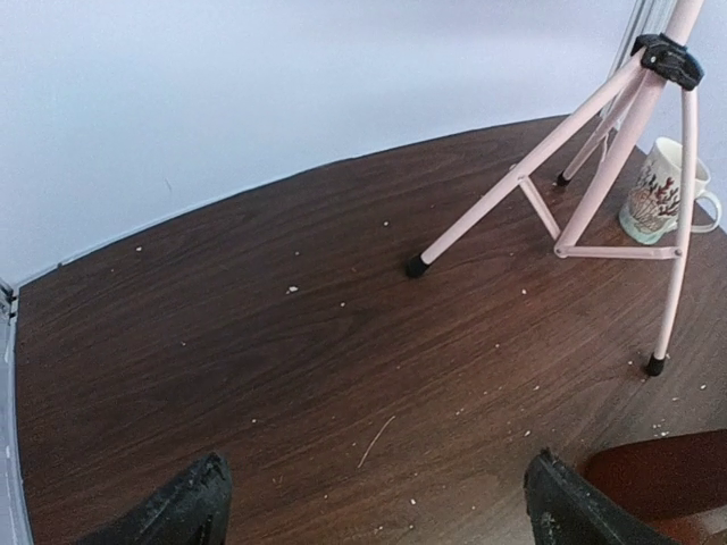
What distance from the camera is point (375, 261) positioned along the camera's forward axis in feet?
1.37

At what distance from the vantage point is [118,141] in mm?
346

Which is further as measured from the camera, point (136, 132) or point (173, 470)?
point (136, 132)

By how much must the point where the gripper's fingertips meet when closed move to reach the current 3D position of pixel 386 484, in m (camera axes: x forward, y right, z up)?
(0.193, 0.009, -0.113)

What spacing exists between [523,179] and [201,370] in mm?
340

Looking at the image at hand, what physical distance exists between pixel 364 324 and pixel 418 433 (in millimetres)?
118

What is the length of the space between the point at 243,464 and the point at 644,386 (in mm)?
415

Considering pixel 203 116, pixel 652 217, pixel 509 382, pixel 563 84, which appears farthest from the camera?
pixel 563 84

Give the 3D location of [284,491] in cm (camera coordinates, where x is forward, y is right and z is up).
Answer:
(27.7, -7.4, -17.0)

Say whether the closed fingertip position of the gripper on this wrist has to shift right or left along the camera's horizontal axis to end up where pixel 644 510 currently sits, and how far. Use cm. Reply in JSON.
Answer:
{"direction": "right", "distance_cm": 19.6}

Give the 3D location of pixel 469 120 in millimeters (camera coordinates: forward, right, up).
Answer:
(579, 157, 269)

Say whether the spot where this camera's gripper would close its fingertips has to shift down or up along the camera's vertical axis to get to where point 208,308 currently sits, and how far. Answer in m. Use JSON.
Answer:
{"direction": "up", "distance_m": 0.027}

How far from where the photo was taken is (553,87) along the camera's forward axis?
0.60 meters

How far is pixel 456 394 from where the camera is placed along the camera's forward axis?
1.096 feet

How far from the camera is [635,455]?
0.795 ft

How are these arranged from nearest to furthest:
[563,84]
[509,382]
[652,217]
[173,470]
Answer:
[173,470] < [509,382] < [652,217] < [563,84]

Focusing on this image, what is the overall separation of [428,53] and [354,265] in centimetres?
31.0

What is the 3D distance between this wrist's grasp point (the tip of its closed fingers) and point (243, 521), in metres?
0.24

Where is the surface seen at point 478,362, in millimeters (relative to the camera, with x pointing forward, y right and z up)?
(354, 101, -76)

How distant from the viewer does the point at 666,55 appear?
7.40 inches

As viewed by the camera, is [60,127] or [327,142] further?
[327,142]

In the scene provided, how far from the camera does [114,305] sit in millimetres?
364

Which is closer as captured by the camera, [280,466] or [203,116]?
[280,466]

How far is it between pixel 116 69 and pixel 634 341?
64.1cm

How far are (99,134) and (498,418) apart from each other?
507mm

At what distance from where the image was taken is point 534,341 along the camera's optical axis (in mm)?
370

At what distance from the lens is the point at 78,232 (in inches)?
15.42
